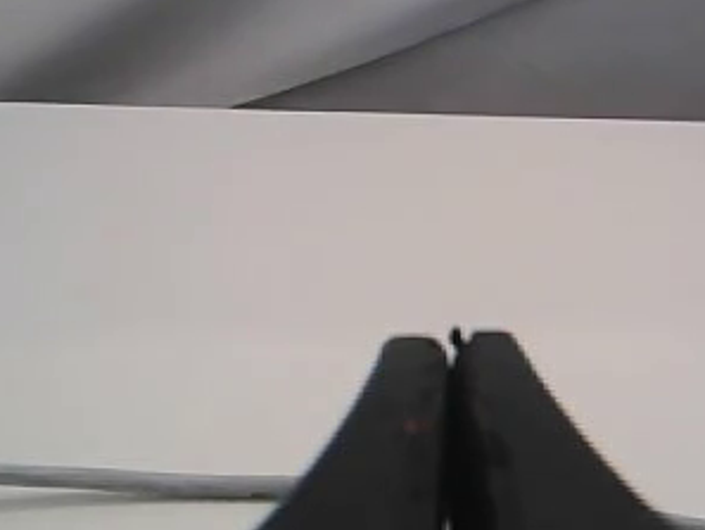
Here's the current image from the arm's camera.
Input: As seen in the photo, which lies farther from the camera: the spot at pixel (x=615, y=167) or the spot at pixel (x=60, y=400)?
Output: the spot at pixel (x=615, y=167)
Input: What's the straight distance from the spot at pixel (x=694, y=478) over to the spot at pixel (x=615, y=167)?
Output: 0.254 metres
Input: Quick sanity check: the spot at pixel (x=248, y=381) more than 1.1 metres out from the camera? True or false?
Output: false
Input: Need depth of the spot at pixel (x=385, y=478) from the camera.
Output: 0.088 metres
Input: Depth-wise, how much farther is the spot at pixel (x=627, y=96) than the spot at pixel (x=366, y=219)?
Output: 0.314 metres
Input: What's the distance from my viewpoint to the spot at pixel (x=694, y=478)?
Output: 0.419 metres
